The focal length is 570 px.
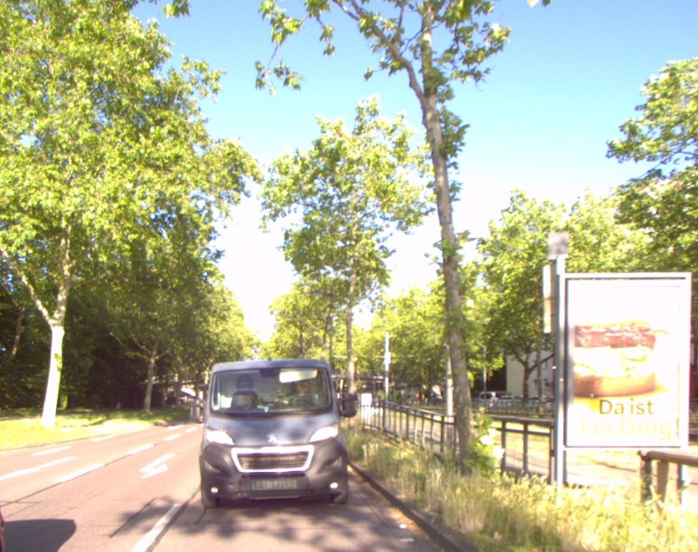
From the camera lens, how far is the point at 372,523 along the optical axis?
6.93 meters

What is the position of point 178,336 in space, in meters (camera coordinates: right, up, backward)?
(-16.23, -5.38, -51.54)

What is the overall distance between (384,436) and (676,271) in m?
26.6

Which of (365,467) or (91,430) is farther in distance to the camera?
(91,430)

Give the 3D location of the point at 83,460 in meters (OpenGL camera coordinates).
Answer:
(-7.82, -5.21, -14.97)

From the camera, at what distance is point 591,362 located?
6.73 meters

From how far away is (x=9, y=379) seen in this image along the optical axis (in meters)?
36.2

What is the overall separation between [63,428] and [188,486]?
16360 mm

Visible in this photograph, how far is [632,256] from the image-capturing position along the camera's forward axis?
40.2 meters

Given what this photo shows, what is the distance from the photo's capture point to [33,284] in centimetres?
2778

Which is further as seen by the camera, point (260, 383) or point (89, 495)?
point (89, 495)

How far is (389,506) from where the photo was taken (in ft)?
24.8

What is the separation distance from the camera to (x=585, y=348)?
6736 millimetres

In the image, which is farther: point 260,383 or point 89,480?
point 89,480

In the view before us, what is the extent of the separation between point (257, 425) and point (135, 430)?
79.1 ft

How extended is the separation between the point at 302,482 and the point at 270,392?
254cm

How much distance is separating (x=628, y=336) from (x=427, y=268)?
247 cm

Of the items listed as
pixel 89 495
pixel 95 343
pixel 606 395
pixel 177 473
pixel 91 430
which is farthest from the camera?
pixel 95 343

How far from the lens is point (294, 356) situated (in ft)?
222

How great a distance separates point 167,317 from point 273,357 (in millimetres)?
32736

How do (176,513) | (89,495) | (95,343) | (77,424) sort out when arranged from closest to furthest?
(176,513) < (89,495) < (77,424) < (95,343)

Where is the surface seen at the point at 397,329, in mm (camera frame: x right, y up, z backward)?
(4428, -5426, -57748)

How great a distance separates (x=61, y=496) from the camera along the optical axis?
9126 mm
